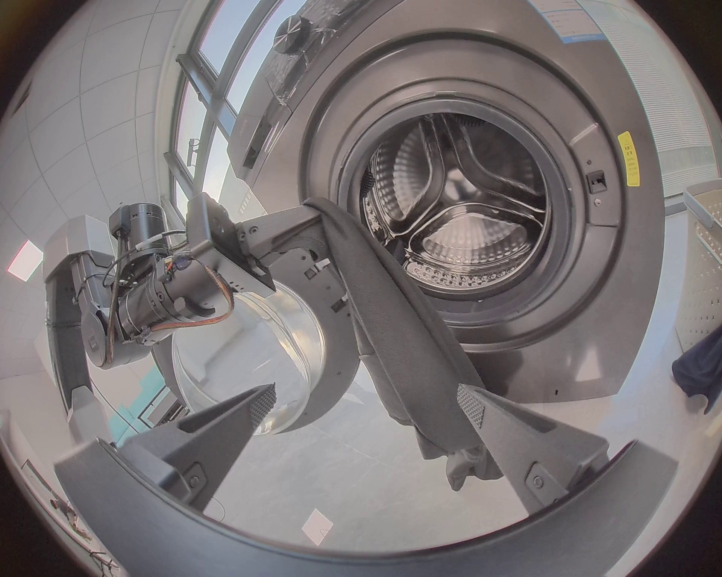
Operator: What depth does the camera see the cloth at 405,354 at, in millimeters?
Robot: 137
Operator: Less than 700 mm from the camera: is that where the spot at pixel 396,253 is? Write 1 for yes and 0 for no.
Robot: 1
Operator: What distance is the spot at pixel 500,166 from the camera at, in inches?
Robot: 13.4
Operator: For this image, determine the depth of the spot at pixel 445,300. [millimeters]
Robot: 349
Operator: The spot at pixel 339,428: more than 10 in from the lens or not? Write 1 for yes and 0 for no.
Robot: 1
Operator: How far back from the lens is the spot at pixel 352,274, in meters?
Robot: 0.144
